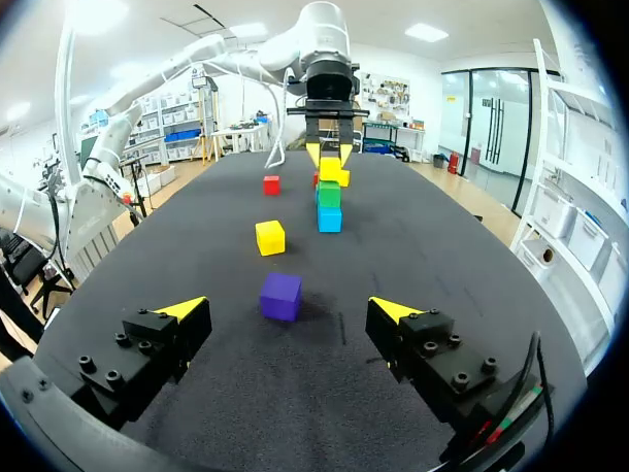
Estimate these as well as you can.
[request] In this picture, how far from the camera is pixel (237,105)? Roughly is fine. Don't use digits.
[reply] Three hundred seventy-eight centimetres
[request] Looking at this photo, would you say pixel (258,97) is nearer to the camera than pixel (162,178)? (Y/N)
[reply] N
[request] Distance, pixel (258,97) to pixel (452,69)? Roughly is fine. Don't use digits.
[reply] Four hundred forty-seven centimetres
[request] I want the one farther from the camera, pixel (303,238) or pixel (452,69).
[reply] Pixel (452,69)
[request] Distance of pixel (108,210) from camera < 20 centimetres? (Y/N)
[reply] N
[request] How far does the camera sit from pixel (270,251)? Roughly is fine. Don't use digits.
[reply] Twenty-six centimetres
